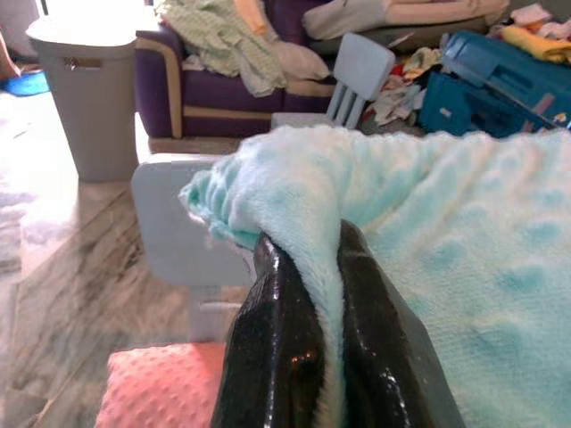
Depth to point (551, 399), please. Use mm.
75 millimeters.

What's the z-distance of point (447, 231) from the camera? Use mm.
114 millimeters.

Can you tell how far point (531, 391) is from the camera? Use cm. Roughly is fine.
8 centimeters.

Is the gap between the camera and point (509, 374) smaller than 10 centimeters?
Yes.

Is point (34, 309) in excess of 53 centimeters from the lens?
Yes.

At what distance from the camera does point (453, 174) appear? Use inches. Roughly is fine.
5 inches.

